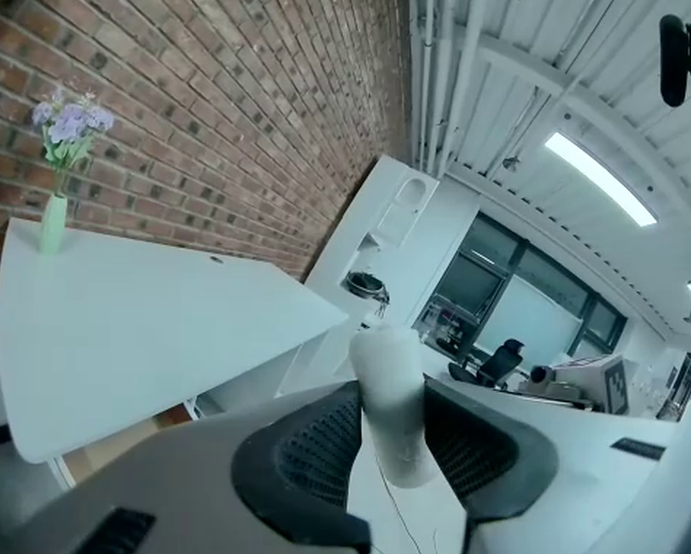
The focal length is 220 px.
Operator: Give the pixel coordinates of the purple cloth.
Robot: Not visible
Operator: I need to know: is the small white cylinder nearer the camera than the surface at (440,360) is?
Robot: Yep
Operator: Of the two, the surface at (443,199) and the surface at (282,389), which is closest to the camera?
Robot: The surface at (282,389)
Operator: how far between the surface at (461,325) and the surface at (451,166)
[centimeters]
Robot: 248 cm
